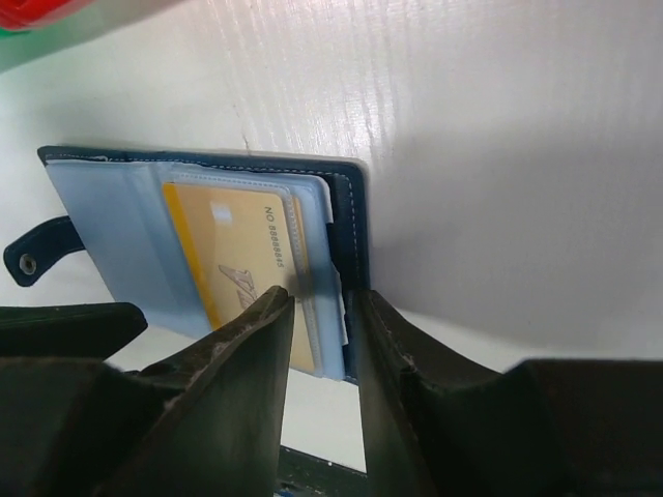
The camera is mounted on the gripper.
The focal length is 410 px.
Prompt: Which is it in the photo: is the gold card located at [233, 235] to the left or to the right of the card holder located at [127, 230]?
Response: right

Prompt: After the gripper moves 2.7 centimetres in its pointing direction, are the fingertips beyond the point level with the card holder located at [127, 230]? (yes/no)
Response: no

